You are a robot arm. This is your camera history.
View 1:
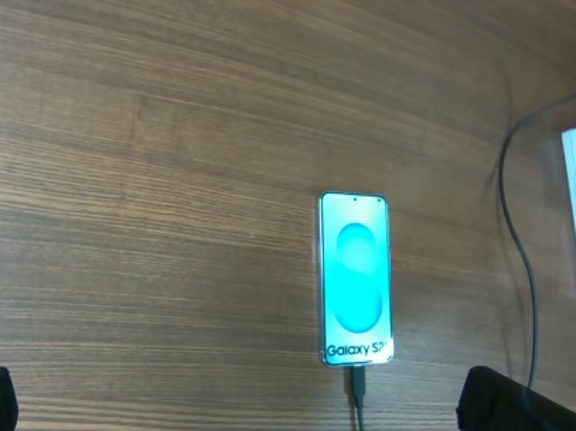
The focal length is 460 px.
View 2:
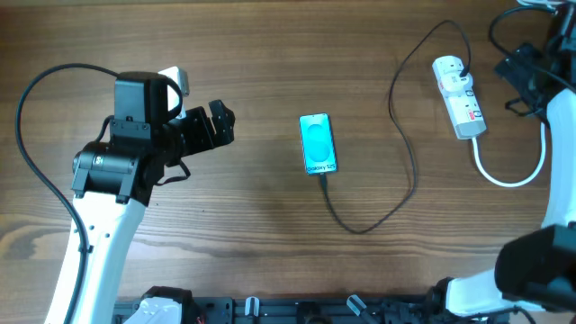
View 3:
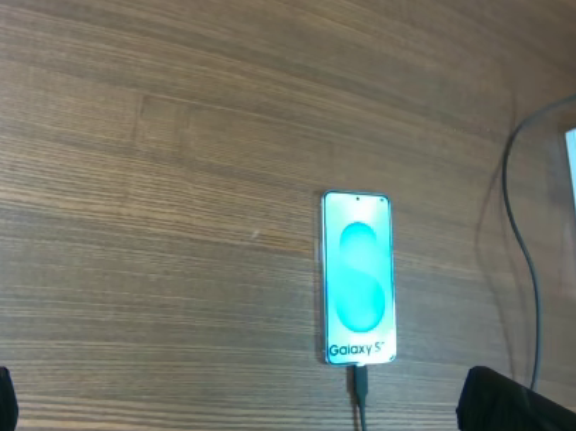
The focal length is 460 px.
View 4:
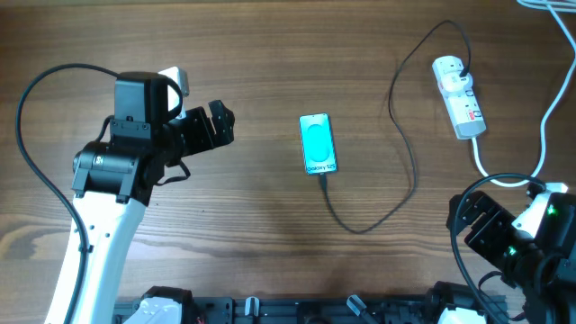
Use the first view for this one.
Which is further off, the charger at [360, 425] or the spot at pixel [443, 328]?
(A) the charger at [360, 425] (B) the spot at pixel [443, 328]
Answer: B
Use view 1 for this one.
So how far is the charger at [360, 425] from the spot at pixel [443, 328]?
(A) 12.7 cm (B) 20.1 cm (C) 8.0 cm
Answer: A
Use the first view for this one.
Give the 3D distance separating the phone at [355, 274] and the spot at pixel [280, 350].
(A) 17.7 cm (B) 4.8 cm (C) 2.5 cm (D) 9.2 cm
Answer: D
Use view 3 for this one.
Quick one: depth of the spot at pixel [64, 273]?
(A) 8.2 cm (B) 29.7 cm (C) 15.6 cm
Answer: B
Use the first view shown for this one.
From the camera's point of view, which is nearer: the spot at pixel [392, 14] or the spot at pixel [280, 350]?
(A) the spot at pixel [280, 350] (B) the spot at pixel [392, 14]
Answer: A
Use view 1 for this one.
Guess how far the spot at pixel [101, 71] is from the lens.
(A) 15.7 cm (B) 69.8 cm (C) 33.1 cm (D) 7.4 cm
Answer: C
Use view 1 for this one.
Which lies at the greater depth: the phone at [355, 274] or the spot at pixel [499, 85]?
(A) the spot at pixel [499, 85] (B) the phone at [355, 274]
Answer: A
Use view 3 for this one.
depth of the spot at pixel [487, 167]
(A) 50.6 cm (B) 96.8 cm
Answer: A
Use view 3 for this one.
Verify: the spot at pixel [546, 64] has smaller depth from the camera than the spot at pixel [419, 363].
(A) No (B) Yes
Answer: A
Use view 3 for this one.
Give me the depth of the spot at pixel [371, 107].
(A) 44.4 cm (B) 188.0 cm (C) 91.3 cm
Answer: A
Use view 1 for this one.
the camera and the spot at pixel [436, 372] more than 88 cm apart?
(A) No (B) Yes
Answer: A
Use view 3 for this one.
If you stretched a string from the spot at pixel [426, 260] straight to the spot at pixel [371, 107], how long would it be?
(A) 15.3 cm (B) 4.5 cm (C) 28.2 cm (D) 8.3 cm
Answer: A
